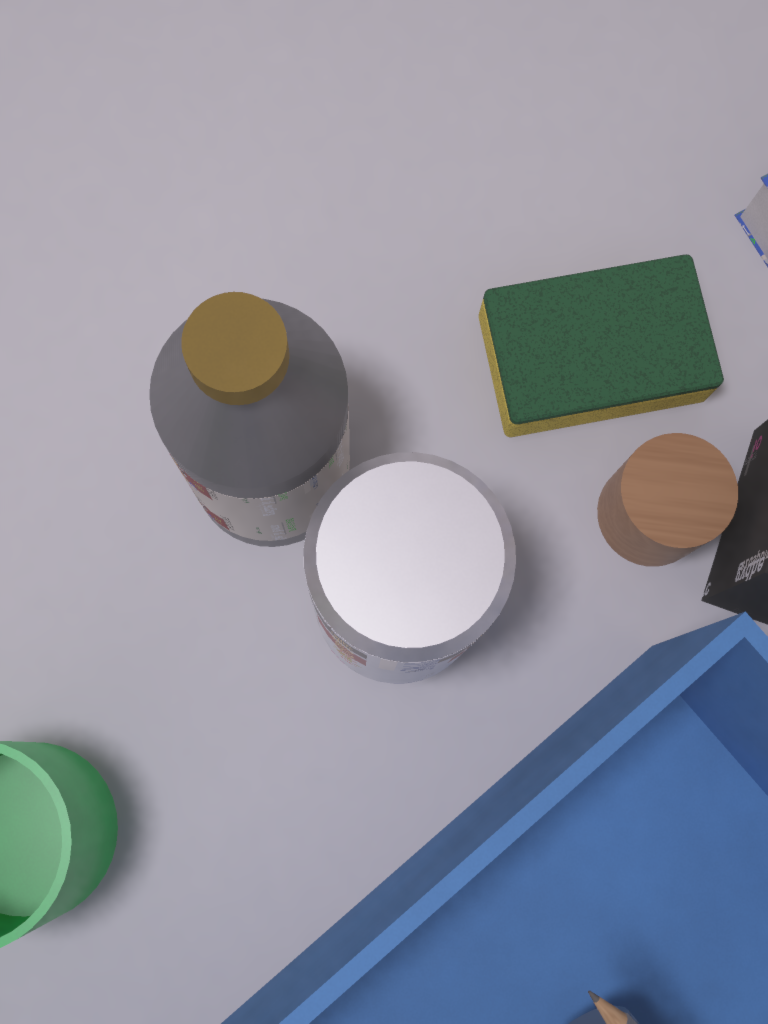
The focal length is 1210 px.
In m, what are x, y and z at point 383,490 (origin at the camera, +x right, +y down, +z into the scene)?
(0.000, -0.007, 0.376)

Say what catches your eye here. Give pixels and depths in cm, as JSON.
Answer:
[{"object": "sponge", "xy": [599, 345], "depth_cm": 48.7}, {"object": "cylinder", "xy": [667, 500], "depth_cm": 45.6}]

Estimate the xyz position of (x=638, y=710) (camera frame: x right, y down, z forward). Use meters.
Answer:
(0.077, 0.060, 0.367)

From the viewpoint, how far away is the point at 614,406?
48.7 cm

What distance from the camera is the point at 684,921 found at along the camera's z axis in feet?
1.534

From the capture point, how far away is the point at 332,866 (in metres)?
0.471

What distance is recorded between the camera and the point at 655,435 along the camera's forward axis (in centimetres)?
50.8

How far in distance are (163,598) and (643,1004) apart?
0.243 metres

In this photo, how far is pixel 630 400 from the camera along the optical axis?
0.484m

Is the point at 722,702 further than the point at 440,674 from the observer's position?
No

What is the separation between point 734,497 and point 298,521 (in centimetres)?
16.4

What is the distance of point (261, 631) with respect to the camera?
1.603 feet

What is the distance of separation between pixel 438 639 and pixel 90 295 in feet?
0.794

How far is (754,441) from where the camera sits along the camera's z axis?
0.501 metres

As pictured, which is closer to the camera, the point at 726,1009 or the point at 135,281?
the point at 726,1009

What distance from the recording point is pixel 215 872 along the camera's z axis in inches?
18.51

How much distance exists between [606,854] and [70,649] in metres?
0.226

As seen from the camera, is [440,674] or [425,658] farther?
[440,674]
